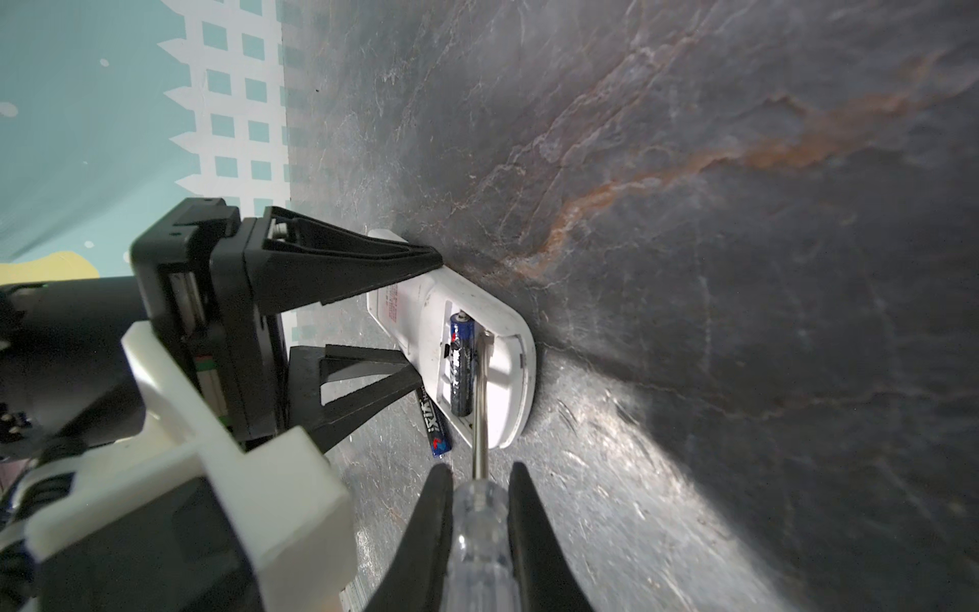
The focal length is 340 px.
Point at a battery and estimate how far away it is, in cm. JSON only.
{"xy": [460, 322], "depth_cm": 13.7}
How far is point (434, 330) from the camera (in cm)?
16.0
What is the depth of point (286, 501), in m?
0.073
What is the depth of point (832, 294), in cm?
6.5
